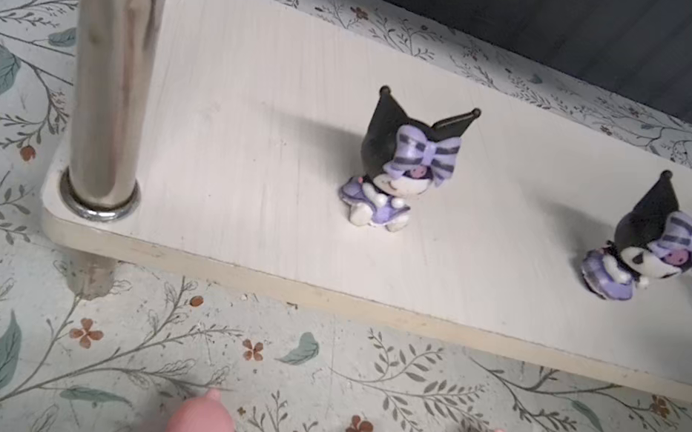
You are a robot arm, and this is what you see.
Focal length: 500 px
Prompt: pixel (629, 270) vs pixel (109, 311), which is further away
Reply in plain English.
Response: It's pixel (629, 270).

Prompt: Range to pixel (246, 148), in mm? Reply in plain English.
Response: I'd estimate 242 mm.

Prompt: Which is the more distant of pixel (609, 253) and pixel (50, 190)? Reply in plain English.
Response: Looks like pixel (609, 253).

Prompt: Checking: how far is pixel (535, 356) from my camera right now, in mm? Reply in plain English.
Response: Approximately 262 mm.

